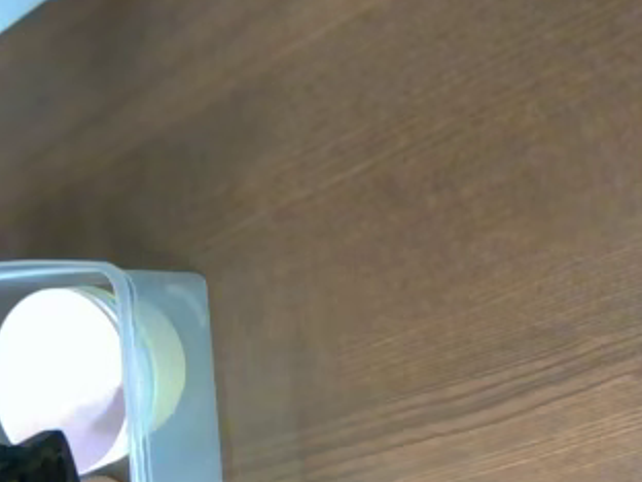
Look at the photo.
(1) Estimate the distance that separates the spot at pixel (x=496, y=406) and the spot at pixel (x=618, y=101). Give it in meters.
Solution: 0.193 m
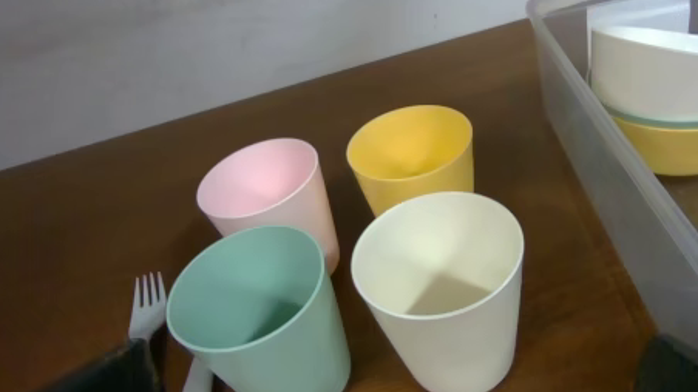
(2) Estimate the distance that separates the spot at pixel (x=692, y=250) and the spot at pixel (x=235, y=105). Give it in meters.
Solution: 0.535 m
